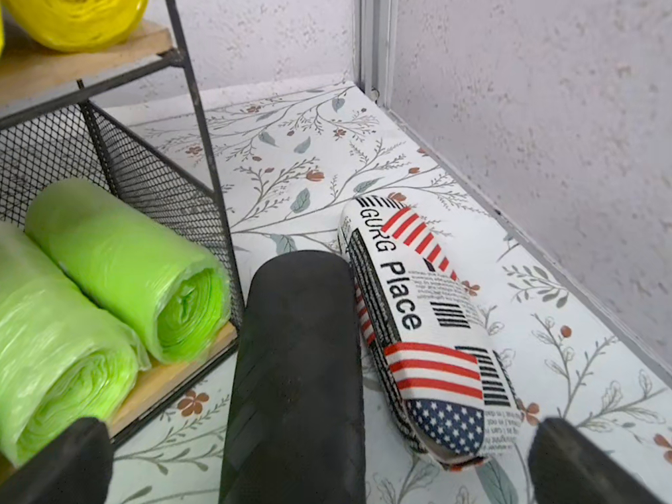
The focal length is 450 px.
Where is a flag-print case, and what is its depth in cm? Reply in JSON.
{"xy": [433, 333], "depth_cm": 21.7}
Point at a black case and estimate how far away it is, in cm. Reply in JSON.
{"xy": [293, 388], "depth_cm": 19.2}
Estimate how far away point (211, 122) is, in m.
0.474
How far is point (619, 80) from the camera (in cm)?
28.2
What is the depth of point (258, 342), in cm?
21.7
